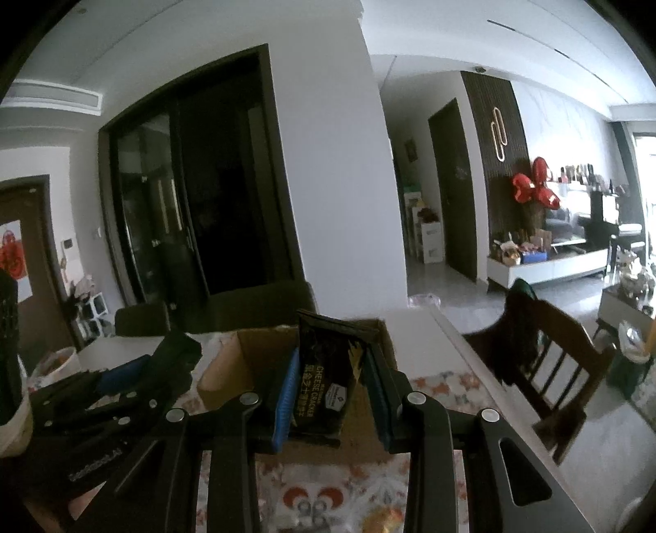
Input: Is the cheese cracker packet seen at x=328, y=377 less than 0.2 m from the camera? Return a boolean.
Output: true
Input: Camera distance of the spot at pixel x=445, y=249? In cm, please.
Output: approx. 331.9 cm
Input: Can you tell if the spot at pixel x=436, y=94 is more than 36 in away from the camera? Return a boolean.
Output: true
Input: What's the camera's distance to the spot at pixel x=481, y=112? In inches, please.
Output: approx. 67.3 in
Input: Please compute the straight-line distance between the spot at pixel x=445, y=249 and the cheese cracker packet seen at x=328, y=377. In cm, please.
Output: approx. 362.4 cm
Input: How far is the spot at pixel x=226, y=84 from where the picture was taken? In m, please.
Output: approx. 1.220 m
